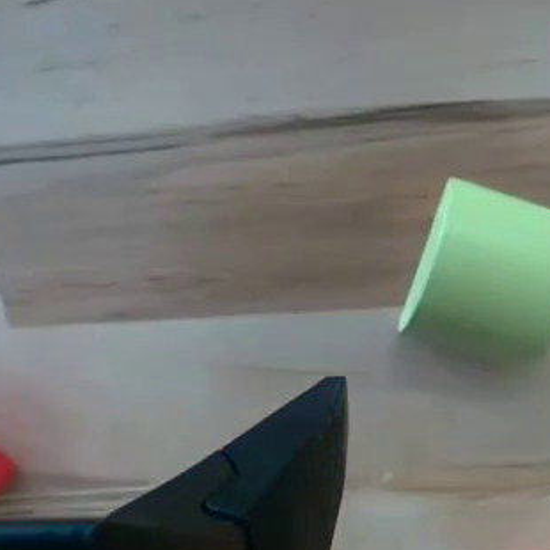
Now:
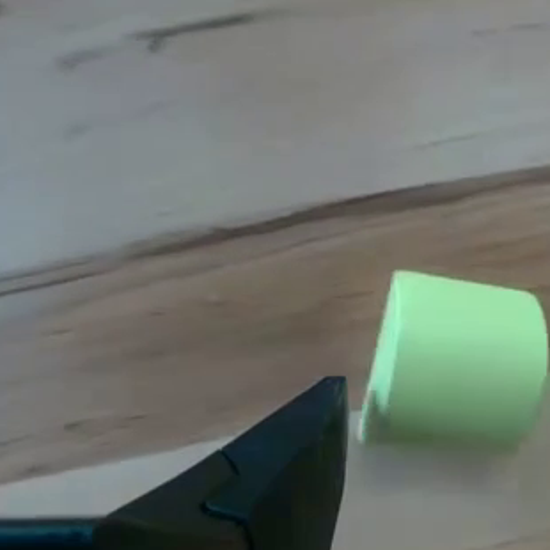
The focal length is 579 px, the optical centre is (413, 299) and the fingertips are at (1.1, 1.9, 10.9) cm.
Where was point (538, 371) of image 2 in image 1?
out of view
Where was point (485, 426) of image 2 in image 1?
[511, 340]
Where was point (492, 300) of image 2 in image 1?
[534, 221]
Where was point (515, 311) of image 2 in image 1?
out of view
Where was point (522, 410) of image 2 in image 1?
[546, 330]
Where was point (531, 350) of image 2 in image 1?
out of view
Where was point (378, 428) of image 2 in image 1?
[415, 322]
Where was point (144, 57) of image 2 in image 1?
out of view
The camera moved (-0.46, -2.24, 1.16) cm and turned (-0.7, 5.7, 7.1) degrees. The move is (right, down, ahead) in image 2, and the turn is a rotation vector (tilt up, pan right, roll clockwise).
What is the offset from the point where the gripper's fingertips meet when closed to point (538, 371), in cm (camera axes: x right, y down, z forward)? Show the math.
Match in image 1: out of view, so can't triangulate
Depth by eye ≈ 10.9 cm
Right of the camera = (x − centre x) × depth / focal length = (538 − 413) × 10.9 / 579 = 2.4 cm
Down from the camera = (y − centre y) × depth / focal length = (371 − 299) × 10.9 / 579 = 1.4 cm
Offset = (right, down, depth) − fingertips = (2.4, 1.4, 10.9) − (1.1, 1.9, 10.9) = (1.3, -0.5, 0.0) cm
If I closed now, would that point be between the fingertips? yes
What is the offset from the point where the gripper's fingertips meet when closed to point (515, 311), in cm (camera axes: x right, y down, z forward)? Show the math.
Match in image 1: out of view, so can't triangulate
Depth by eye ≈ 11.1 cm
Right of the camera = (x − centre x) × depth / focal length = (515 − 413) × 11.1 / 579 = 2.0 cm
Down from the camera = (y − centre y) × depth / focal length = (311 − 299) × 11.1 / 579 = 0.2 cm
Offset = (right, down, depth) − fingertips = (2.0, 0.2, 11.1) − (1.1, 1.9, 10.9) = (0.9, -1.7, 0.2) cm
If I closed now, would that point be between the fingertips? maybe
